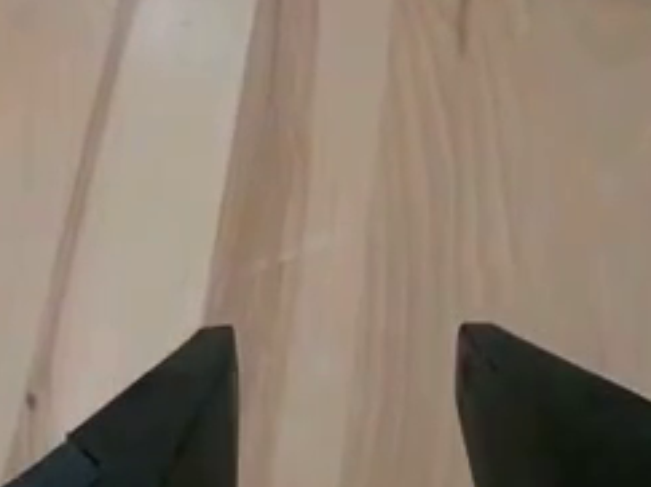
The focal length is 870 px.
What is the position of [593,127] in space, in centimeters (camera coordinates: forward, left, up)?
(29.3, -8.8, 3.9)

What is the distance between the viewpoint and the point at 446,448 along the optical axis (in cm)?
25.5

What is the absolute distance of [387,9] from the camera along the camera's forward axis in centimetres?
30.2

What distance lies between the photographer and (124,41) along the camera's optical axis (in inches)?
11.42

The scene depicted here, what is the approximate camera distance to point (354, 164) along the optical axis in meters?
0.282

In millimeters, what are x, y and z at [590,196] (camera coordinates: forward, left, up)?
(285, -84, 15)

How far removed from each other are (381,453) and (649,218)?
0.115 metres

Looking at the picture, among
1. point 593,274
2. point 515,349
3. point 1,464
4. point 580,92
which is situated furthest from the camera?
point 580,92

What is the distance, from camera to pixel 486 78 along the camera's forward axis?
0.972 ft

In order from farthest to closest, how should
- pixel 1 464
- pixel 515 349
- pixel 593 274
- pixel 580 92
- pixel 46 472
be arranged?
pixel 580 92, pixel 593 274, pixel 1 464, pixel 515 349, pixel 46 472

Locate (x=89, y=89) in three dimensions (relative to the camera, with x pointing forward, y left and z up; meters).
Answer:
(0.283, 0.079, 0.051)

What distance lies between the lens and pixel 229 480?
0.095 meters

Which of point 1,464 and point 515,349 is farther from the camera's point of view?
point 1,464

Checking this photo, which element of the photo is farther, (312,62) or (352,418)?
(312,62)

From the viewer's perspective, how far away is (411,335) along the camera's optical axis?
0.868 feet

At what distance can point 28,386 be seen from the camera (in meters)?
0.250

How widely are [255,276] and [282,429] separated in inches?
1.84

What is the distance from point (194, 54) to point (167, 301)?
8.6cm

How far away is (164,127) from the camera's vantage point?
0.280m

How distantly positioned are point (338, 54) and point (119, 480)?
0.243m

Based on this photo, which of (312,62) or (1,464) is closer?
(1,464)

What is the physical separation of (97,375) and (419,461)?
9.6cm

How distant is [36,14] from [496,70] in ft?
0.521
